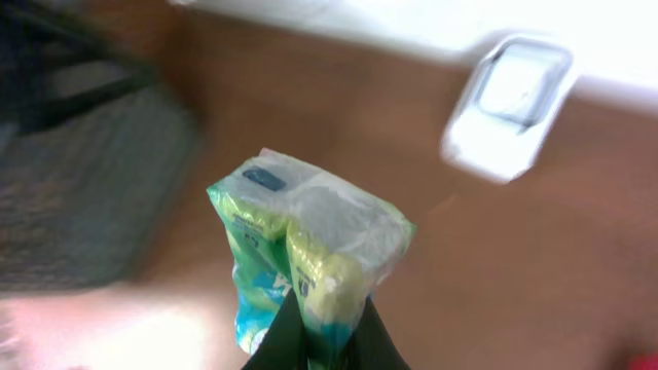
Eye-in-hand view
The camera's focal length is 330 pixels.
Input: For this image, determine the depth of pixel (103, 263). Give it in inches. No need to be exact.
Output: 21 in
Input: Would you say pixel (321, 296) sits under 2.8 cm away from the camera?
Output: no
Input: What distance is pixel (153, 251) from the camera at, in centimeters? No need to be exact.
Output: 58 cm
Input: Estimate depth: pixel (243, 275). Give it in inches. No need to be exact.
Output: 4 in
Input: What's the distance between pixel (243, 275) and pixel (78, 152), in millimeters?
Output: 477 mm
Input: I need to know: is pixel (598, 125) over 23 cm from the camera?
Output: yes
